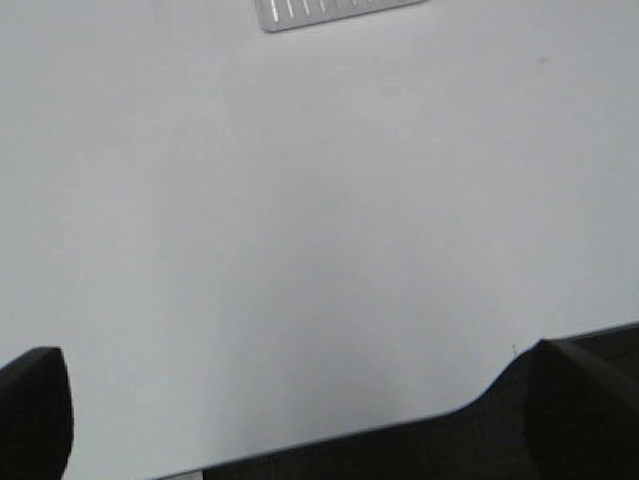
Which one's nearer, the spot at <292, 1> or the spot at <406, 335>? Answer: spot at <406, 335>
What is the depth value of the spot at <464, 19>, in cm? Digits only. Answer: 42.9
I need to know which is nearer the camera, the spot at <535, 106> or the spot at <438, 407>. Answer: spot at <438, 407>
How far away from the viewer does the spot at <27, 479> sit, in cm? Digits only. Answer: 10.2
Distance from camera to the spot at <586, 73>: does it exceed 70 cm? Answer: no
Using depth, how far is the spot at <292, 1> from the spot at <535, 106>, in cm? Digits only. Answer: 16.9
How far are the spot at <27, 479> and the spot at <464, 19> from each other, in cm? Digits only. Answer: 40.4
